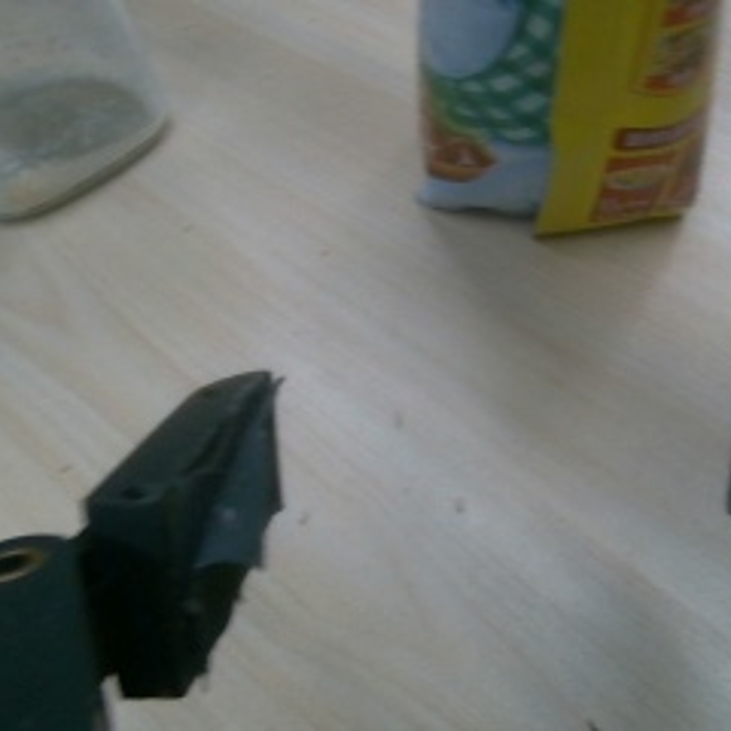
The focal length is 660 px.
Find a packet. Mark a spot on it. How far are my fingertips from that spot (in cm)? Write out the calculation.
Where the fingertips would meet: pixel (495, 404), depth: about 11.2 cm
Packet: pixel (568, 83), depth: about 13.0 cm
Forward = object depth - fingertip depth = 13.0 - 11.2 = 1.8 cm
Right of the fingertips: about 1.6 cm
Down from the fingertips: about -6.2 cm
Distance = sqrt(forward^2 + right^2 + down^2) = sqrt(1.8^2 + 1.6^2 + (-6.2)^2) = 6.7 cm
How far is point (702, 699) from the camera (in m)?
0.116
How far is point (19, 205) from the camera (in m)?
0.197
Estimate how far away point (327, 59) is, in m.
0.241
